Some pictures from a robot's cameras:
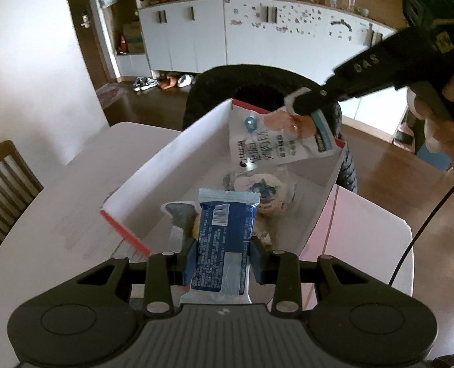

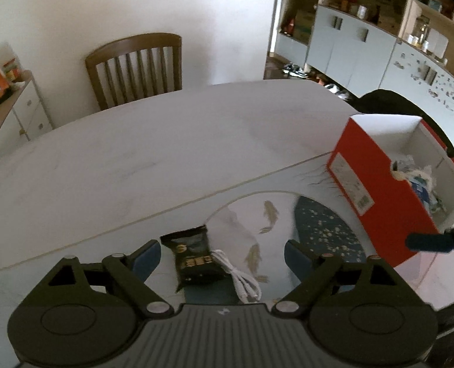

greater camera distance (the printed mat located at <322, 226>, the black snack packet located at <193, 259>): the printed mat
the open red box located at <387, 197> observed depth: 23.2 cm
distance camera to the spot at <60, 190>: 28.6 cm
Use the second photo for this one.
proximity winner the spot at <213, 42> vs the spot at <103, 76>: the spot at <103, 76>
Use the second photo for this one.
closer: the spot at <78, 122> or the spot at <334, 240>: the spot at <334, 240>
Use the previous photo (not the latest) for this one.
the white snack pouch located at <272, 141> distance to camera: 21.0 cm
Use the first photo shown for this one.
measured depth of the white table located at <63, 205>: 36.1 cm
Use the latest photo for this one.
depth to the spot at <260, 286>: 22.8 cm
